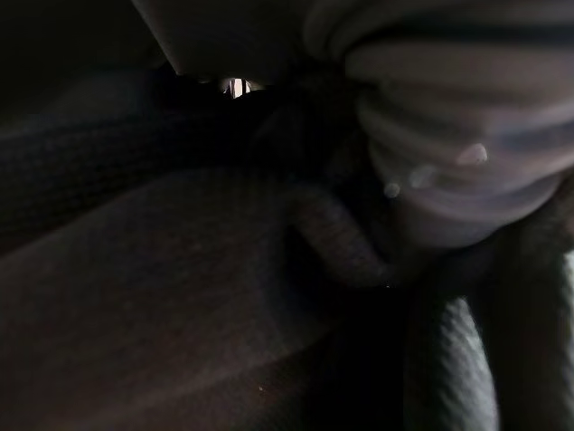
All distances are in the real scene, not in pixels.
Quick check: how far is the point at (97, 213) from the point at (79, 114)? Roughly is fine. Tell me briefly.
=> About 28 mm apart.
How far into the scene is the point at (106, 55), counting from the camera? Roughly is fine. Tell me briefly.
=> I'd estimate 90 mm.
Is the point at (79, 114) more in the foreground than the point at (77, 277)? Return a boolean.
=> True
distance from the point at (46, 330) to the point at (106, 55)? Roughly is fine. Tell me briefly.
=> Best guess: 80 mm.
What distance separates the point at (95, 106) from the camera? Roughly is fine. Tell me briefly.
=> Somewhere near 55 mm.
